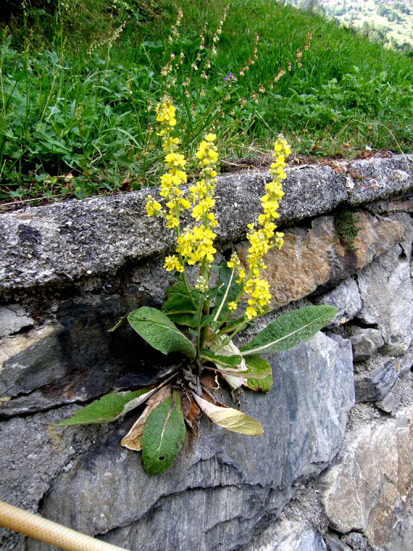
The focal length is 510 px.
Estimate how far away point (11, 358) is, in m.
0.631
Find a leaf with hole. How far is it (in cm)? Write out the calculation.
Location: (163, 436)
Edge pixels: (152, 473), (176, 390)
Size in the image = sqrt((176 - 152)^2 + (473 - 390)^2) = 86 px
Real size ≈ 11.0 cm
Distance = focal length * real size / size in the image = 510 * 11.0 / 86 = 65.2 cm
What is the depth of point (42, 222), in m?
0.645
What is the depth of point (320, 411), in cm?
86.3
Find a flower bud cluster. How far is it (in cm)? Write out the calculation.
Location: (263, 235)
Edge pixels: (249, 318), (282, 136)
Size in the image = sqrt((282 - 249)^2 + (318 - 136)^2) = 185 px
Real size ≈ 24.5 cm
Distance = focal length * real size / size in the image = 510 * 24.5 / 185 = 67.5 cm
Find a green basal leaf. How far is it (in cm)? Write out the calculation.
Location: (290, 330)
Edge pixels: (241, 353), (336, 308)
Size in the image = sqrt((336 - 241)^2 + (353 - 308)^2) = 105 px
Real size ≈ 15.9 cm
Distance = focal length * real size / size in the image = 510 * 15.9 / 105 = 77.2 cm
